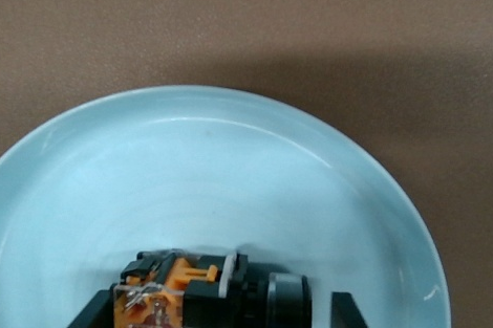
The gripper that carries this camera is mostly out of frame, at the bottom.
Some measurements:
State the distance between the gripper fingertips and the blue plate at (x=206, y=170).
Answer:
Something like 0.063 m.
